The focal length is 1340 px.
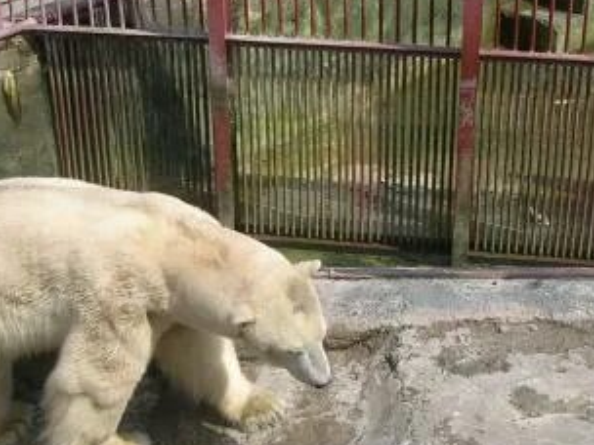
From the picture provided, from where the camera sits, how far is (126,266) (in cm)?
420

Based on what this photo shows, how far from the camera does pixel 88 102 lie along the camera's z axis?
783 centimetres

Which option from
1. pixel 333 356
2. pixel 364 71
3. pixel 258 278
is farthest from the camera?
pixel 364 71

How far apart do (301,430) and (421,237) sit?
10.6 ft

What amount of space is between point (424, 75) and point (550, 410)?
10.2 feet

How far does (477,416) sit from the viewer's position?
4.58 m

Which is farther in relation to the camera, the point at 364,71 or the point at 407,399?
the point at 364,71

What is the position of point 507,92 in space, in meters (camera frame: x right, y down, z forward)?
(1.14, -0.70, 7.31)

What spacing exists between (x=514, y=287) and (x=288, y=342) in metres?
1.35

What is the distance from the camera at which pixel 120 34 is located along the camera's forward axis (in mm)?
7574

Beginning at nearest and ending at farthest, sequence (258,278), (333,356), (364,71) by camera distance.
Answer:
(258,278) < (333,356) < (364,71)

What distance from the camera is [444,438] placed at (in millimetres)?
4471

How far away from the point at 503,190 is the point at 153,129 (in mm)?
2040

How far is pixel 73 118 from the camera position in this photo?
790 centimetres

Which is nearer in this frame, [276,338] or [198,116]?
[276,338]

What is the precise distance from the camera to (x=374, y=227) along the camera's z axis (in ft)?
25.8

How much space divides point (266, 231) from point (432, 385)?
3363 mm

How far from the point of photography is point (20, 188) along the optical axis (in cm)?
442

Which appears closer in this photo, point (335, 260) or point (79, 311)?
point (79, 311)

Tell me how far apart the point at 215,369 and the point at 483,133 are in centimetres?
326

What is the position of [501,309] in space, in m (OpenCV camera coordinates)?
(0.78, 0.33, 5.10)

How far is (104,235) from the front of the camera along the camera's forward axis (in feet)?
13.9

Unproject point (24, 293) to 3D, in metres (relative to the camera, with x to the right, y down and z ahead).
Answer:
(-0.86, 0.23, 4.24)
